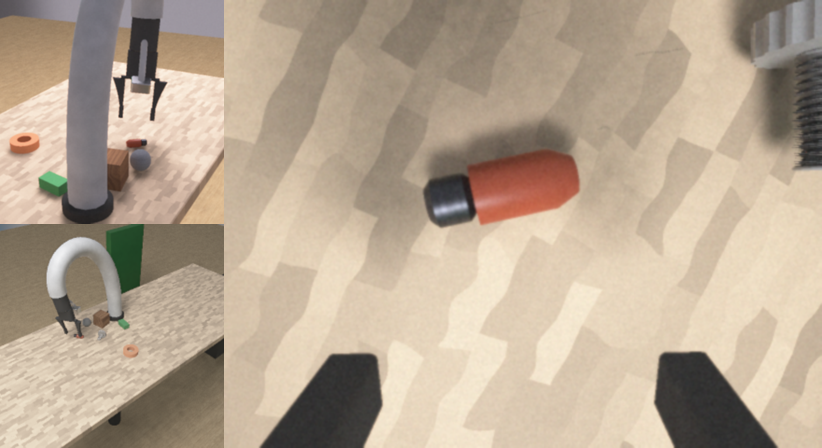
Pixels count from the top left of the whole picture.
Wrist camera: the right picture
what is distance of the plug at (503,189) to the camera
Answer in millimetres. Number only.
113

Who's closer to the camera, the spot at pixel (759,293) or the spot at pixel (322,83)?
spot at pixel (322,83)

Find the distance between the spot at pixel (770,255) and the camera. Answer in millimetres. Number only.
145

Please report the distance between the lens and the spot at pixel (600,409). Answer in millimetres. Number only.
145

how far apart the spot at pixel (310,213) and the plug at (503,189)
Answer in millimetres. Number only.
63

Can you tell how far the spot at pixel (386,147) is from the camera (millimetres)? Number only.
126

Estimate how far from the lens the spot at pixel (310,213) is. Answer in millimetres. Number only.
126

